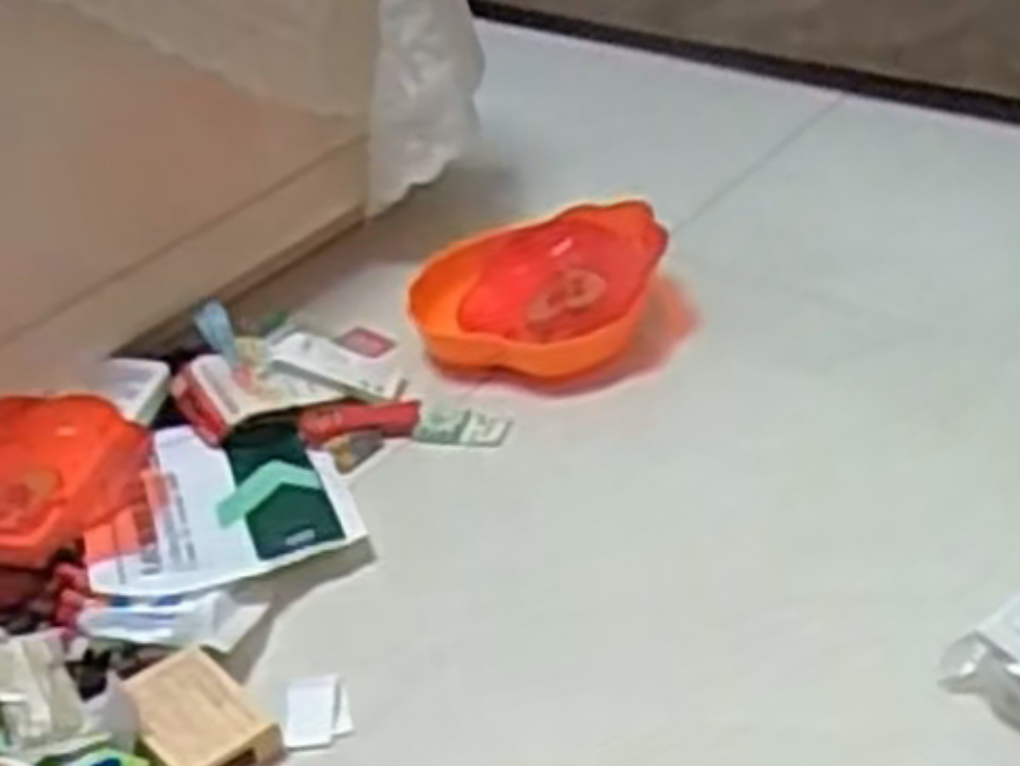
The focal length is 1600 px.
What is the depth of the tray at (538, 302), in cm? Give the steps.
Endpoints: (410, 321), (669, 238)
Physical span ~ 25.3 cm
Apparent span = sqrt((669 - 410)**2 + (321 - 238)**2) = 272 px
Distance = focal length * physical span / apparent span = 1600 * 25.3 / 272 = 148.8 cm
